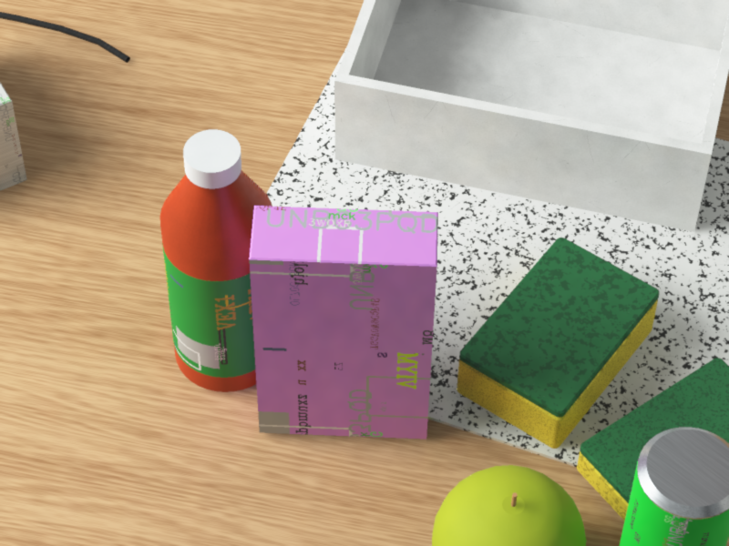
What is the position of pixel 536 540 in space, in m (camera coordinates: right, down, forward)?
(0.089, 0.138, 1.032)

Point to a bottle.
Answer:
(211, 263)

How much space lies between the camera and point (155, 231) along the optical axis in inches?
49.07

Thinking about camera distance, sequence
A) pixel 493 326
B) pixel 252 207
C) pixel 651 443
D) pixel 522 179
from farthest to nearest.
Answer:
pixel 522 179 > pixel 493 326 > pixel 252 207 > pixel 651 443

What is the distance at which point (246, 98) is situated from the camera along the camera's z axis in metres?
1.32

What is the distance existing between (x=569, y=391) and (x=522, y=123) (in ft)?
0.59

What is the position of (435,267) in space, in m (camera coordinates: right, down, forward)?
(0.036, -0.003, 1.023)

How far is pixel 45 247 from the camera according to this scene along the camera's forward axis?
1.24 meters

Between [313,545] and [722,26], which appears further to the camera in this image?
[722,26]

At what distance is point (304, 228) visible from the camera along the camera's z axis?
103.6 centimetres

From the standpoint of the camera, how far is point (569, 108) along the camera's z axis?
1.31 meters

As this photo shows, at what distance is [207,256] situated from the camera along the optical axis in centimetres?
107.1

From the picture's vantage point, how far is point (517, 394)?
113.2cm

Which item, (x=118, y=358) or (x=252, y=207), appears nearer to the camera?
(x=252, y=207)

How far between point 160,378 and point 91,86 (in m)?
0.24

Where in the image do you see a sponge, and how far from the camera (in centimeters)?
(557, 341), 114.6 centimeters

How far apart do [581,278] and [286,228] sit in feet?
0.72

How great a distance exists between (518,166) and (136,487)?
31.2 cm

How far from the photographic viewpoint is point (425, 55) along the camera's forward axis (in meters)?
1.33
